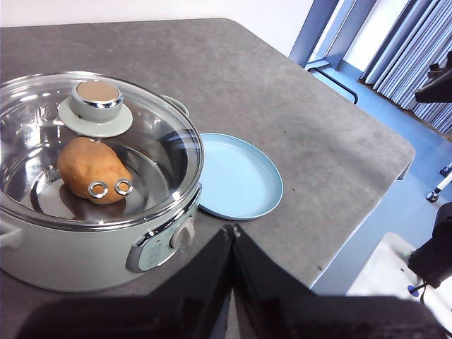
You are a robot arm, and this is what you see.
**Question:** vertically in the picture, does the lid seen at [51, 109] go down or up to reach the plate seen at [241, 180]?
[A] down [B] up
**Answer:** [A]

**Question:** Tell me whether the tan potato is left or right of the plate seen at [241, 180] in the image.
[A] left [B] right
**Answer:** [A]

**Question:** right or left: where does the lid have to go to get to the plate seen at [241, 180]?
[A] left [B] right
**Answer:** [B]

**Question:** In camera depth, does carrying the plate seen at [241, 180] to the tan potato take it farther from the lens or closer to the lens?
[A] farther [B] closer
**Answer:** [B]

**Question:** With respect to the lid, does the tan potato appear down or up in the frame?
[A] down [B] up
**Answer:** [A]

